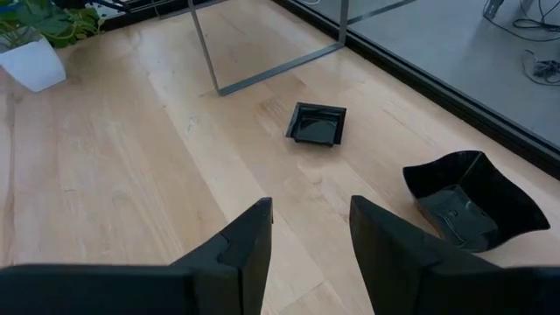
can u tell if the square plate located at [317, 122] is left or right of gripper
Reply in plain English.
The answer is right.
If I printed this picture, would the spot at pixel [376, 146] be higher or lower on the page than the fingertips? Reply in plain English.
In the picture, the spot at pixel [376, 146] appears higher than the fingertips.
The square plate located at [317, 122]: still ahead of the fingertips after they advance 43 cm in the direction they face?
No.
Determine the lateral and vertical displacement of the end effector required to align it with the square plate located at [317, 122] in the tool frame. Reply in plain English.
The gripper should go 3.2 cm to the right and 2.4 cm down.
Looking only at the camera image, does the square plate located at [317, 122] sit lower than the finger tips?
No.
